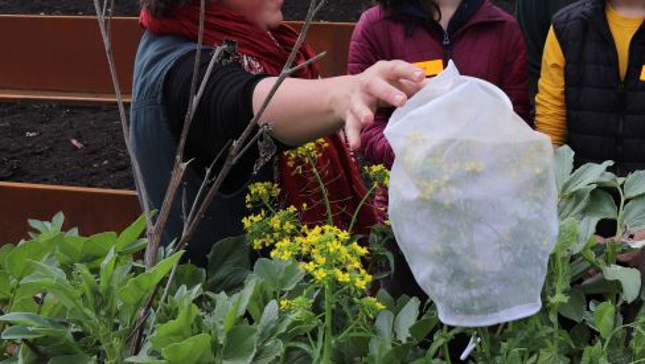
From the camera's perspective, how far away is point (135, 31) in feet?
23.8

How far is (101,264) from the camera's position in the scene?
1.17m

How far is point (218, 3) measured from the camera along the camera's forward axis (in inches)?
80.4

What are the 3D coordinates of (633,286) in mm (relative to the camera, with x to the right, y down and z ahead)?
(346, 116, 1085)

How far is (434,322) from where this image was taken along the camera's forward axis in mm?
1112

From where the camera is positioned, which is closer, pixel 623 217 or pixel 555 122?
pixel 623 217

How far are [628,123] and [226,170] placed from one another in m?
1.78

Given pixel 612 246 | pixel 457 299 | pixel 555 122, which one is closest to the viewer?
pixel 457 299

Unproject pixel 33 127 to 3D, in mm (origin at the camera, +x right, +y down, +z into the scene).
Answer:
(-1591, -300, 5427)

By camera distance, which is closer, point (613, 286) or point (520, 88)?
point (613, 286)

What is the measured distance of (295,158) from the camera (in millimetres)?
1550

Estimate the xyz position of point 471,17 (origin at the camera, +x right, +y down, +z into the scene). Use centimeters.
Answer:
(45, -50, 295)

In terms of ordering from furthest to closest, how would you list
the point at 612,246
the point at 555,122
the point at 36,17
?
the point at 36,17, the point at 555,122, the point at 612,246

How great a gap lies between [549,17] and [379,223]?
2.24 metres

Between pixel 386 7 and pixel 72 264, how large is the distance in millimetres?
1957

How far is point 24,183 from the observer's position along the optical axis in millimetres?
4384

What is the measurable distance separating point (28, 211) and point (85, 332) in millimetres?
3221

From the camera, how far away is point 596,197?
1.28 meters

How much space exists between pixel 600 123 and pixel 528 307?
5.72ft

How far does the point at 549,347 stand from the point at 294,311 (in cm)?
28

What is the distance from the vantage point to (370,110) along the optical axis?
1216 mm

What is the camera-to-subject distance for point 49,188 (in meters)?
4.13

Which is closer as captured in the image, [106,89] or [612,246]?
[612,246]
